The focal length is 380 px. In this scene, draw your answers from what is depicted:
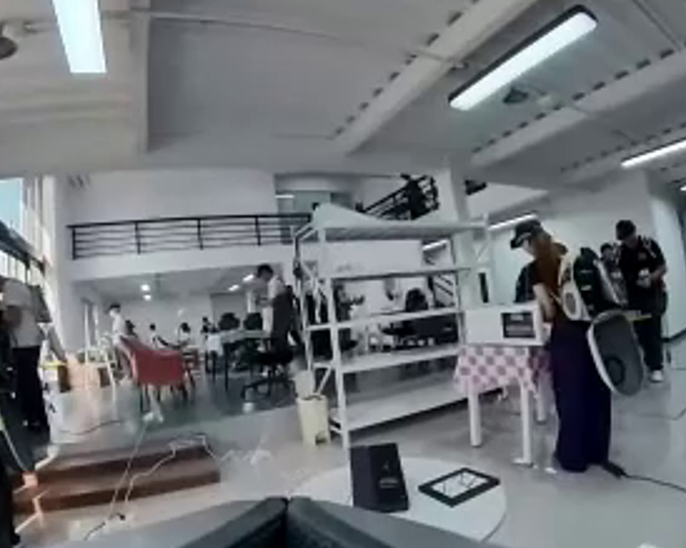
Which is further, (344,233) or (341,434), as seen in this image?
(344,233)

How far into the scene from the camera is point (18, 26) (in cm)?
145.7

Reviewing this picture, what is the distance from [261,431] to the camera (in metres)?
3.04

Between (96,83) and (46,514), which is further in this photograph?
(96,83)

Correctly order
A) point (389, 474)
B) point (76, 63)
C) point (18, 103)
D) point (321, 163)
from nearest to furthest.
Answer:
1. point (389, 474)
2. point (76, 63)
3. point (18, 103)
4. point (321, 163)

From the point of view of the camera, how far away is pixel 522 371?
213.2 centimetres

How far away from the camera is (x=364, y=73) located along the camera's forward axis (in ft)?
9.20

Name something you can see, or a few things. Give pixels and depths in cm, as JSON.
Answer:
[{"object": "telephone", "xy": [379, 476], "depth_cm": 75.9}]

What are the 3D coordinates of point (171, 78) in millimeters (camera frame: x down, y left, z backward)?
(-1400, 1152, -2361)

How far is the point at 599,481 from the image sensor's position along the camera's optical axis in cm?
173.5

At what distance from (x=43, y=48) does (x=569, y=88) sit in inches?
162.84

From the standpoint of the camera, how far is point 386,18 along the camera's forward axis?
2.22 m

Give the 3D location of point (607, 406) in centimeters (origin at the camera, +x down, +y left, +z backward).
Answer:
(71.6, -154.9, -190.9)

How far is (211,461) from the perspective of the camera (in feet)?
7.89

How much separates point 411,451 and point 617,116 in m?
4.04

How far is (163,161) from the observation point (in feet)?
9.96

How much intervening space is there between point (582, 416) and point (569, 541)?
29.87 inches

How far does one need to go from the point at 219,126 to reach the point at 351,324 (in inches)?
81.42
